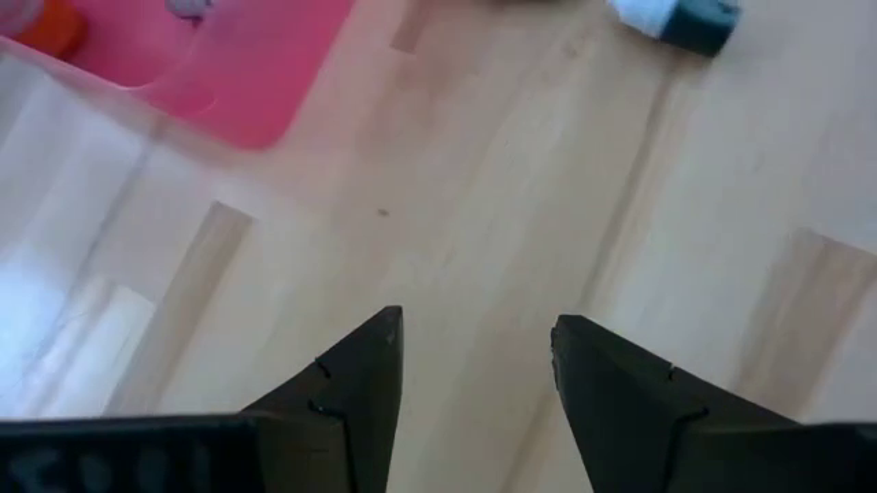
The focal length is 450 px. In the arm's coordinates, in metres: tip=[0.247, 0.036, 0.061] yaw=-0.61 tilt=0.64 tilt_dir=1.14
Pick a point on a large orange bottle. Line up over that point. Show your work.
Large orange bottle: pixel (41, 22)
Going straight down, the gripper lands at: (490, 345)
Offset right in the picture: about -0.212 m
Offset up in the picture: about 0.153 m
Picture right, in the arm's axes = (cos(yaw), sin(yaw)) = (cos(-0.61), sin(-0.61)) = (0.820, -0.573)
Picture up, in the arm's axes = (-sin(yaw), cos(yaw)) = (0.573, 0.820)
Move = offset right * picture right + offset up * picture up = -0.212 * (0.820, -0.573) + 0.153 * (0.573, 0.820) = (-0.086, 0.247) m
Goal = tip + move = (0.247, 0.036) + (-0.086, 0.247) = (0.161, 0.283) m
Length of the move = sqrt((-0.086)^2 + 0.247^2) = 0.262 m
Lined up to begin with (within 0.02 m)? 0.262 >= 0.02, so no
